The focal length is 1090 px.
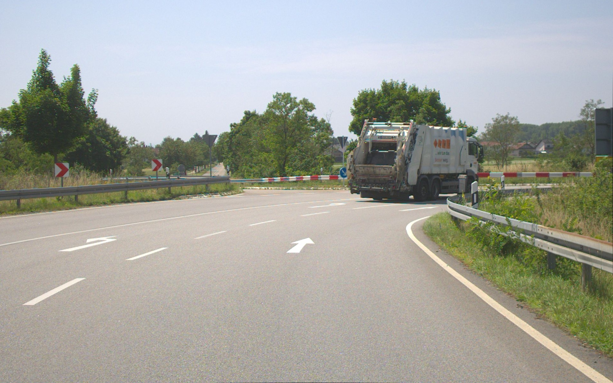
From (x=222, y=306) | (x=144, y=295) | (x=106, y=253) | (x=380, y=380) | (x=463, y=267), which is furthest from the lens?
(x=106, y=253)

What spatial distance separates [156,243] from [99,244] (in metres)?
1.18

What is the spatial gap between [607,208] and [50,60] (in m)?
33.8

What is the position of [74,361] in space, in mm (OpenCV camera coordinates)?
(-1807, 1359, 8607)

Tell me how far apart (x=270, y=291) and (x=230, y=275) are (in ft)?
6.68

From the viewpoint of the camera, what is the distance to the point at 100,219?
103ft

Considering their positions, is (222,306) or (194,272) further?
(194,272)

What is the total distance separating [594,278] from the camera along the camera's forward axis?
12338mm

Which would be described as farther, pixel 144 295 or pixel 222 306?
pixel 144 295

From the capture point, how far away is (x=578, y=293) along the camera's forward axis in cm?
1231

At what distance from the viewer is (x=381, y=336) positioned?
33.0 feet

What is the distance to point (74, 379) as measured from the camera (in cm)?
791

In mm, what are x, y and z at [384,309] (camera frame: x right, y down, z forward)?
(879, 1328, 12027)

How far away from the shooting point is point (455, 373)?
8.26 meters

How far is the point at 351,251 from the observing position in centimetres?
2038

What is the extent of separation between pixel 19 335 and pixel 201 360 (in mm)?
2118

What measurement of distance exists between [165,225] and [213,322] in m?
18.2

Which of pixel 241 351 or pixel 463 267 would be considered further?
pixel 463 267

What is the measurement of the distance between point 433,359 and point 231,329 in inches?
91.3

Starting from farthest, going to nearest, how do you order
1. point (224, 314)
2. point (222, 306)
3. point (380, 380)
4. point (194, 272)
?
point (194, 272) → point (222, 306) → point (224, 314) → point (380, 380)

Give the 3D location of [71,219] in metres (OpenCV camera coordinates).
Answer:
(-6.64, 0.91, 31.09)

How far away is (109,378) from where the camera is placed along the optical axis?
8.05 metres

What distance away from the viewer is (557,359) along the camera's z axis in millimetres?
8853
